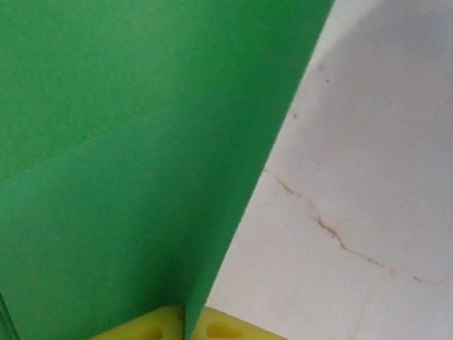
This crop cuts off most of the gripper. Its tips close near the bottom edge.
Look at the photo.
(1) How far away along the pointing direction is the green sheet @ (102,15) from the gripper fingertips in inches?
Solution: 0.9 inches.
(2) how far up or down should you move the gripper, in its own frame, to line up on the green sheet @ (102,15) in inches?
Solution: 2.1 inches up.
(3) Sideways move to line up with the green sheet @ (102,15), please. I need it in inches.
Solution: 0.6 inches left.
